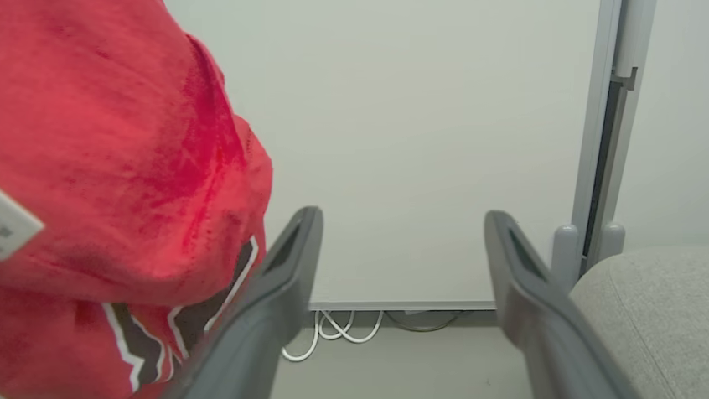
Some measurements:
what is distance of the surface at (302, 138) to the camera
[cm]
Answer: It's roughly 67.2 centimeters from the lens.
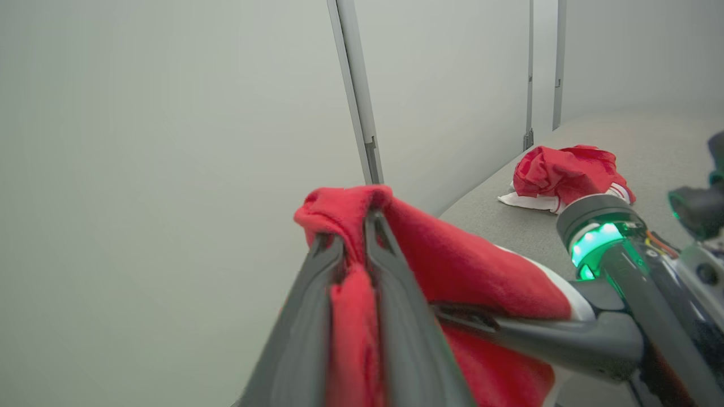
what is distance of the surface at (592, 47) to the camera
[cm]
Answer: It's roughly 107.8 centimeters from the lens.
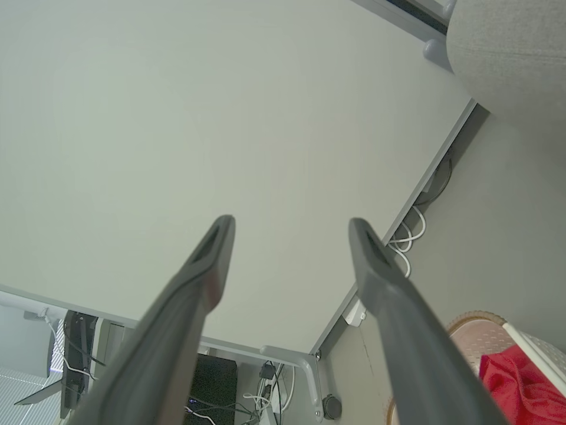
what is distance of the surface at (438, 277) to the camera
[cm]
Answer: It's roughly 65.7 centimeters from the lens.
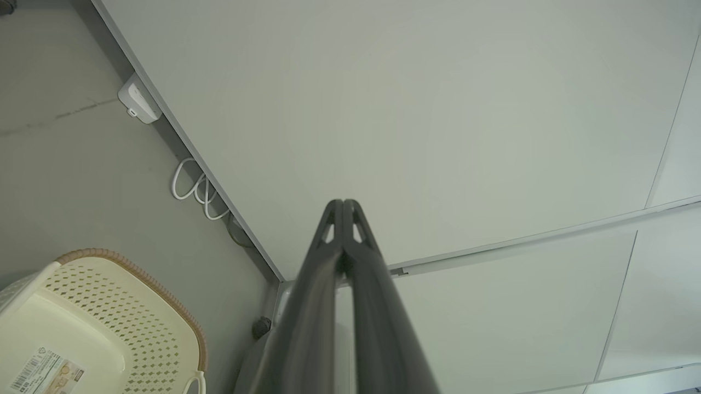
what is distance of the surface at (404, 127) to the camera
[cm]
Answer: It's roughly 64.4 centimeters from the lens.
